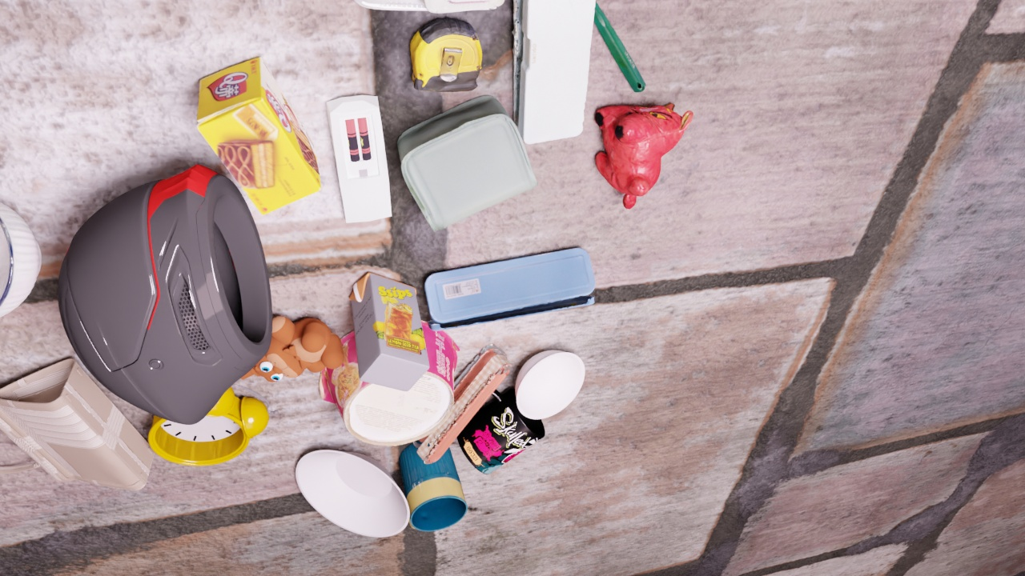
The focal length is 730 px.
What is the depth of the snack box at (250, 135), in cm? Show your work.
Edge pixels: (216, 71), (293, 202)
Real span ≈ 13.6 cm
Span in the image = √((293 - 216)² + (202 - 71)²) = 152 px
Distance = focal length × real span / span in the image = 730 × 13.6 / 152 = 65.3 cm
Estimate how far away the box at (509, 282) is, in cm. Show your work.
Edge pixels: (426, 302), (593, 274)
Real span ≈ 20.8 cm
Span in the image = √((593 - 426)² + (302 - 274)²) = 169 px
Distance = focal length × real span / span in the image = 730 × 20.8 / 169 = 89.8 cm
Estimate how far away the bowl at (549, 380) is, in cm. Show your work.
Edge pixels: (514, 384), (583, 384)
Real span ≈ 9.5 cm
Span in the image = 583 - 514 = 69 px
Distance = focal length × real span / span in the image = 730 × 9.5 / 69 = 100.5 cm
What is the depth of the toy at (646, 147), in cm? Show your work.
Edge pixels: (631, 104), (631, 208)
Real span ≈ 11.3 cm
Span in the image = 208 - 104 = 104 px
Distance = focal length × real span / span in the image = 730 × 11.3 / 104 = 79.3 cm
